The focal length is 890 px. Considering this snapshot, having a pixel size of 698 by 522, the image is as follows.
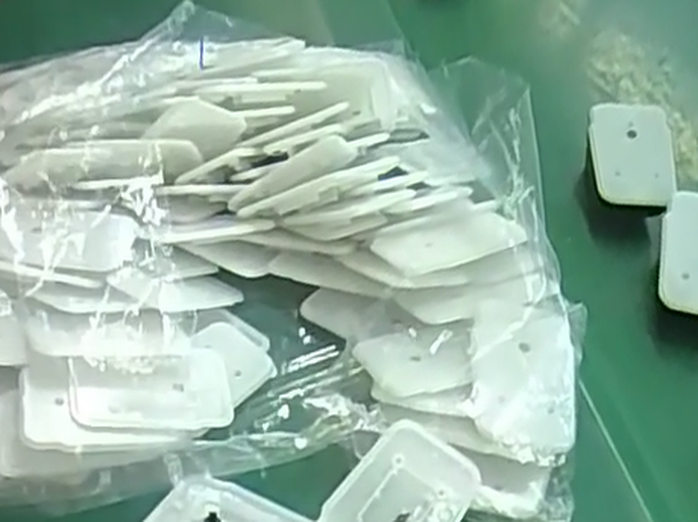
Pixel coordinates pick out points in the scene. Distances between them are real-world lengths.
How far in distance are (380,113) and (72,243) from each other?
19.4cm

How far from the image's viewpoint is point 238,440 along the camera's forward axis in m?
0.342

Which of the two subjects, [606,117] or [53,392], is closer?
[53,392]

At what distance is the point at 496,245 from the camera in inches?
16.07

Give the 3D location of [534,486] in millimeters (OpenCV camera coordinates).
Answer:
(73, 88, 351)

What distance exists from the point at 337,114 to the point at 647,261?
0.175 meters

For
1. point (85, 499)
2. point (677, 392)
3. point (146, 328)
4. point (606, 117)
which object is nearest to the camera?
point (85, 499)

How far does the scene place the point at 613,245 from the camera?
482mm

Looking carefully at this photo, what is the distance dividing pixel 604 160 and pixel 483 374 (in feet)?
0.575

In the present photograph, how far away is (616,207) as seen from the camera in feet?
1.578

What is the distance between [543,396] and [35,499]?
0.687ft

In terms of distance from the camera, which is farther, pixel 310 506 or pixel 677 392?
pixel 677 392

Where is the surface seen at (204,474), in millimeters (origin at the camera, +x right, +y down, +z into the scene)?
(-58, 86, 350)

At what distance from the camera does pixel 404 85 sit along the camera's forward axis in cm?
49.3

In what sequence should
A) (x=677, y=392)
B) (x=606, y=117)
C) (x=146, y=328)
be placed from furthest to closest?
1. (x=606, y=117)
2. (x=677, y=392)
3. (x=146, y=328)

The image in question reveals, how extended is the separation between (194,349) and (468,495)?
0.134 meters

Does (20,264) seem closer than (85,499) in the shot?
No

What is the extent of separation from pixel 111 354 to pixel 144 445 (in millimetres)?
40

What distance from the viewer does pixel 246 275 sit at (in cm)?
44.3

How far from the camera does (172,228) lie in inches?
16.90

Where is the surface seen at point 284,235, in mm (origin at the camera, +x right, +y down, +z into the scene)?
(-32, -12, 444)

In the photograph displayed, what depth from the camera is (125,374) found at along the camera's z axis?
35.9 cm

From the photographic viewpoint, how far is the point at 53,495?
0.345 metres
